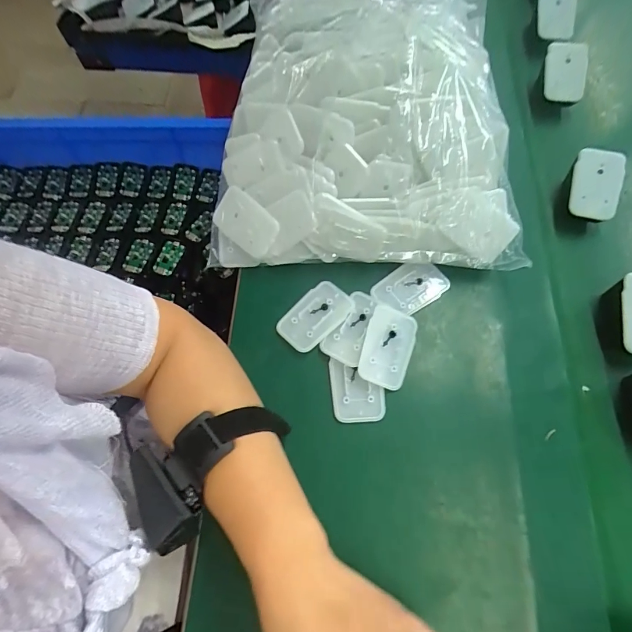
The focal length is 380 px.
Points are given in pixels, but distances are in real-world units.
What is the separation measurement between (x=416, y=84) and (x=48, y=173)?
609mm

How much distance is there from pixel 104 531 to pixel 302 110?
352mm

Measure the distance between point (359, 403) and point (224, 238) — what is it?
0.650 ft

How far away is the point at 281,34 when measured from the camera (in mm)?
377

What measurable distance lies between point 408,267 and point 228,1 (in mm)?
679

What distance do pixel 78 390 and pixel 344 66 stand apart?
32.6cm

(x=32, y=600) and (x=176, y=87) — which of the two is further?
(x=176, y=87)

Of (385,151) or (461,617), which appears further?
(385,151)

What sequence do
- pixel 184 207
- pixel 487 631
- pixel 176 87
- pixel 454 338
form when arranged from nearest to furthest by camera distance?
pixel 487 631, pixel 454 338, pixel 184 207, pixel 176 87

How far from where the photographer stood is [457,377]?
329 mm

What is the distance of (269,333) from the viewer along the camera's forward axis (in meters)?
0.35

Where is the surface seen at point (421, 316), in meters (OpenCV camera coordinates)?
(0.097, 0.000, 0.352)

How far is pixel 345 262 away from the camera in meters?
0.36

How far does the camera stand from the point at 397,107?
29.8cm

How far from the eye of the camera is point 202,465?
257mm

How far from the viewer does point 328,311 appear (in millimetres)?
352

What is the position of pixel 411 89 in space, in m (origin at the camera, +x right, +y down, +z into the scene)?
(0.076, -0.181, 0.307)

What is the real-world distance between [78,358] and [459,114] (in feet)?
1.06

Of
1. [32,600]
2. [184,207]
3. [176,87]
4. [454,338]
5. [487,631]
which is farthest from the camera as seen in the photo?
[176,87]

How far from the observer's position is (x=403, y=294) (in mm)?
359

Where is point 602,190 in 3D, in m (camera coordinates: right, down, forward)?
(0.268, -0.117, 0.359)

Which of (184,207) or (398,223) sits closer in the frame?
(398,223)

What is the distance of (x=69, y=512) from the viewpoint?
0.20m
